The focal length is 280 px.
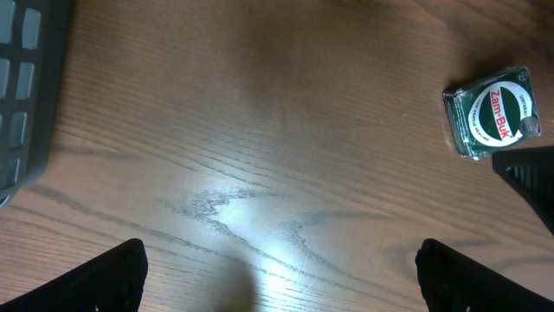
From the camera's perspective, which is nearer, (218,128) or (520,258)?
(218,128)

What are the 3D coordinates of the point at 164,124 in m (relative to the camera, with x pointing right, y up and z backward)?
(-0.101, 0.029, -0.250)

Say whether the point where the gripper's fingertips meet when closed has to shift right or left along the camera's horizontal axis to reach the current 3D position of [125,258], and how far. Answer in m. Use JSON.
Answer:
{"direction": "left", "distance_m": 0.045}

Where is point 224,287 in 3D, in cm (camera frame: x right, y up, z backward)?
(-5.3, -13.0, -27.8)

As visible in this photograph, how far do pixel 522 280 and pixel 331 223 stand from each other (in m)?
0.214

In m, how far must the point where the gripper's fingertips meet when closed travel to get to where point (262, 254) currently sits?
0.190

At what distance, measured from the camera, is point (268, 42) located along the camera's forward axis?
0.243 metres

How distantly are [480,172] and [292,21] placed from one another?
228 mm

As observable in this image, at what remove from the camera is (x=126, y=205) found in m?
0.261

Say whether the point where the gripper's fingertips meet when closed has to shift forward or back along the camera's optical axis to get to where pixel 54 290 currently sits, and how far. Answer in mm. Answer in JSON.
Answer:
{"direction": "back", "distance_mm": 35}

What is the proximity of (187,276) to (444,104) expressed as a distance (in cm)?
29.5

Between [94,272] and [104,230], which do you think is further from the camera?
[104,230]

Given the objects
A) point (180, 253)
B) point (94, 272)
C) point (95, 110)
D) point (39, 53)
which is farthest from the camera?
point (180, 253)

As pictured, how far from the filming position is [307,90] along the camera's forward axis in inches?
9.87

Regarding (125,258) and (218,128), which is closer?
(125,258)

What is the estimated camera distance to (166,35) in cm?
23.8

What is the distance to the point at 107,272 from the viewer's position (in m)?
0.075

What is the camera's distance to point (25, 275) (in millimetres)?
268

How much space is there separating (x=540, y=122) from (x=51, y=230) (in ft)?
1.552

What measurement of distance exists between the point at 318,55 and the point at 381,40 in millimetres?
58

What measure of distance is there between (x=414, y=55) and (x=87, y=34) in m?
0.283

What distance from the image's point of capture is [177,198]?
0.262 meters

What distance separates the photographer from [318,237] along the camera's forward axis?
274 millimetres

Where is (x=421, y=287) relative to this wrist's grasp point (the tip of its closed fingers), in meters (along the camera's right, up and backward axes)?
(0.049, -0.010, 0.002)

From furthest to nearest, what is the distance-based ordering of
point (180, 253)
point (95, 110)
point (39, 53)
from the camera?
point (180, 253) > point (95, 110) > point (39, 53)

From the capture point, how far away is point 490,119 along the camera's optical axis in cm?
23.4

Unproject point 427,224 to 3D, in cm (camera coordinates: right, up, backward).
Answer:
(14.7, -6.7, -27.7)
